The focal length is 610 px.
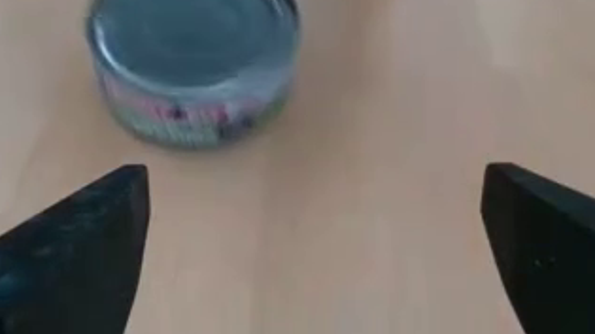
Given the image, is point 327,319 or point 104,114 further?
point 104,114

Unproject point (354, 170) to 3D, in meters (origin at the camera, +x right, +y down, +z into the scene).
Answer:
(0.022, 0.001, 0.247)

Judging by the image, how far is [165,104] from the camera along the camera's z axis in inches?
8.82

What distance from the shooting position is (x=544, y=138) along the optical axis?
266 mm

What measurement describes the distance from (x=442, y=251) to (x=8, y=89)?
7.42 inches

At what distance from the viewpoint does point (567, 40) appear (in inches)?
11.89

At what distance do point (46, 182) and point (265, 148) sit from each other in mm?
86

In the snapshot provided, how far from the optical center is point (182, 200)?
9.14 inches

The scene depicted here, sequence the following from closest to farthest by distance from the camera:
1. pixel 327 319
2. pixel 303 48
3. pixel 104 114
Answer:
1. pixel 327 319
2. pixel 104 114
3. pixel 303 48

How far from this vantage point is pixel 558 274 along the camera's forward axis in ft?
0.291

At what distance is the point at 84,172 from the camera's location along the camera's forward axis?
0.235 m

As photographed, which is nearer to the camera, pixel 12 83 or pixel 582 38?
pixel 12 83

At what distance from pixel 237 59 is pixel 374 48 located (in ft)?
0.277

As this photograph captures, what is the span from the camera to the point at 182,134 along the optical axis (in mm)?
238

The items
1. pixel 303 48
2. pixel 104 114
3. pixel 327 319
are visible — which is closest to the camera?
pixel 327 319

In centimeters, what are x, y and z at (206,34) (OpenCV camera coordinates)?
(-3.5, -5.1, 23.2)

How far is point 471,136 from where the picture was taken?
0.263 metres

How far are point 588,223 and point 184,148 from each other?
183 millimetres

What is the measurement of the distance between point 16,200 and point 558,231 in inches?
7.74

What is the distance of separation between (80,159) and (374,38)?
0.146 m

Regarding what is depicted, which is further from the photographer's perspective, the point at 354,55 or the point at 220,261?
the point at 354,55

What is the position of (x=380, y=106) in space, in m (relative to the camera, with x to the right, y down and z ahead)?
(0.035, -0.027, 0.268)

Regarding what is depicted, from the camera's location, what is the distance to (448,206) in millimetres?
243
